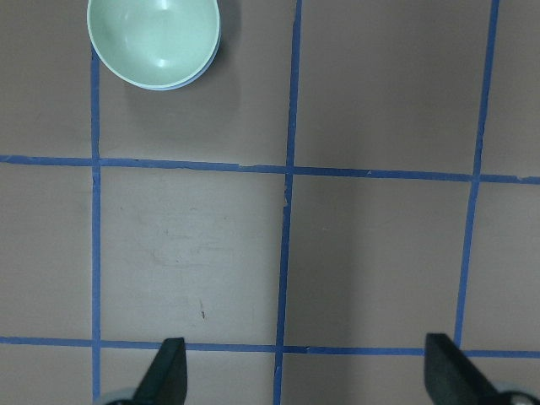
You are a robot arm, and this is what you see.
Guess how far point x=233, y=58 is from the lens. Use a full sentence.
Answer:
The camera sees point x=233, y=58 at a depth of 0.479 metres.
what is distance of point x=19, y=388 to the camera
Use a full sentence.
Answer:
Point x=19, y=388 appears at a camera distance of 0.521 metres.
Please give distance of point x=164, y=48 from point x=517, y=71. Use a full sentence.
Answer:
The 3D distance between point x=164, y=48 and point x=517, y=71 comes to 0.440 metres.
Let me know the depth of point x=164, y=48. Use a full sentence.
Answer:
Looking through the camera, point x=164, y=48 is about 0.471 metres away.
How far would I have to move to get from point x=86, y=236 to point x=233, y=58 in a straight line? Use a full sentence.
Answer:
The segment joining point x=86, y=236 and point x=233, y=58 has a length of 0.291 metres.
